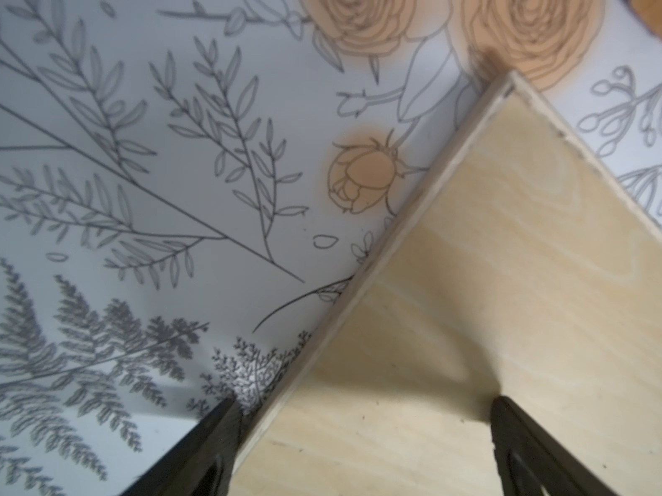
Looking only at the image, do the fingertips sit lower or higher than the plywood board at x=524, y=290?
Lower

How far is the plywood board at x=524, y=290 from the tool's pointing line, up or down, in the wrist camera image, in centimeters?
Up by 3.6 cm

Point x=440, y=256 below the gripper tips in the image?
No

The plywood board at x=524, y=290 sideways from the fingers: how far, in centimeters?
Right by 5.2 cm

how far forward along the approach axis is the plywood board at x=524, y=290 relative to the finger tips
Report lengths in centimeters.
Approx. 1.4 cm

